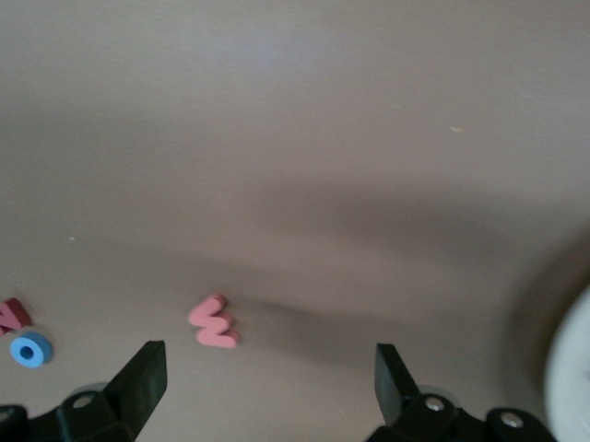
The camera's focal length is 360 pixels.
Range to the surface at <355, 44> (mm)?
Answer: Somewhere near 180 mm.
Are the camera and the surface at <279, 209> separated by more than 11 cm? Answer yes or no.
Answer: yes
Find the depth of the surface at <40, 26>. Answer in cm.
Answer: 20 cm from the camera.
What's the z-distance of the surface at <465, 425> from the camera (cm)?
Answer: It's roughly 10 cm from the lens.
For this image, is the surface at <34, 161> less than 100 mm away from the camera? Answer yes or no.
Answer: no
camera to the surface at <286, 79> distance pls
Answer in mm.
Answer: About 189 mm from the camera.
